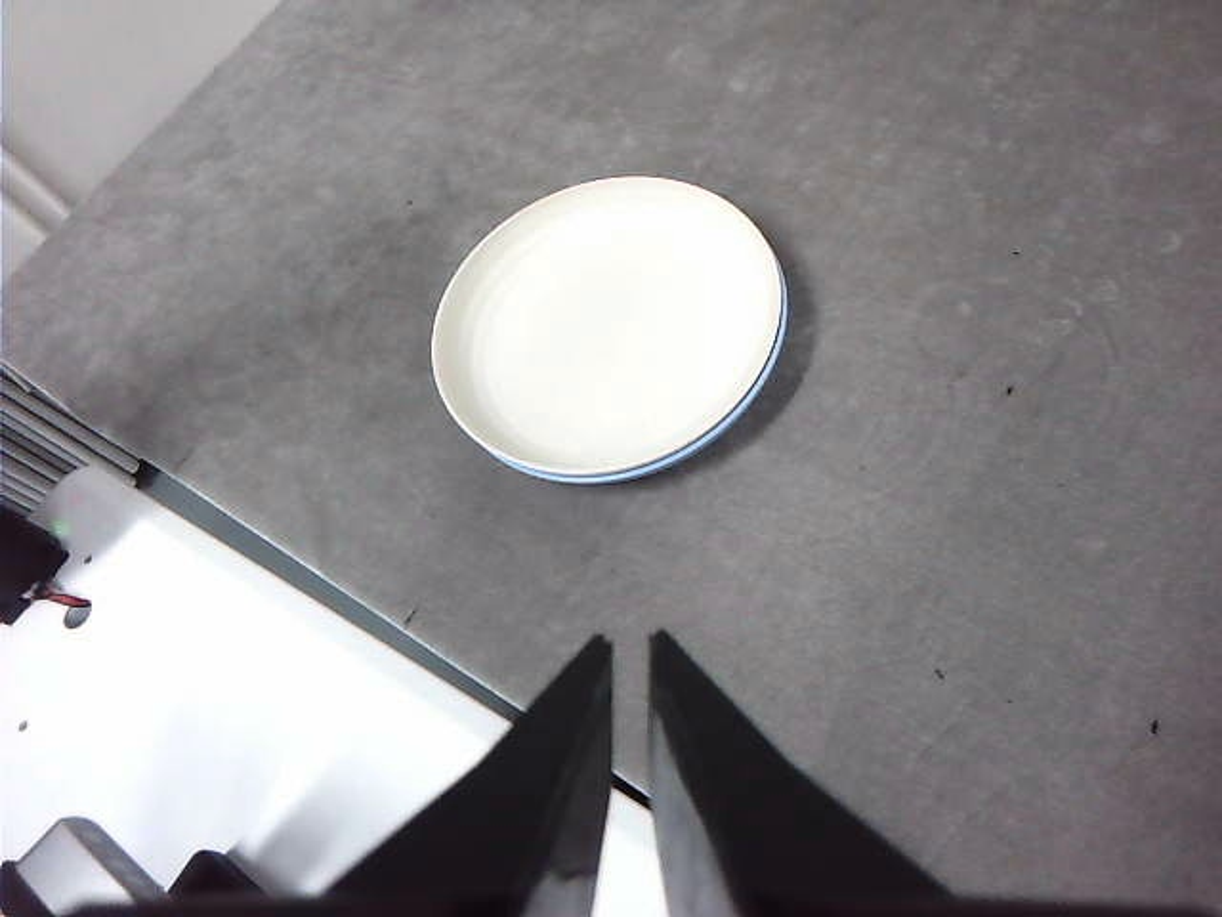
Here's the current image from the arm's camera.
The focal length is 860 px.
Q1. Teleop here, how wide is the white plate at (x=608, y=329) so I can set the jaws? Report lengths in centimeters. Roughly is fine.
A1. 20

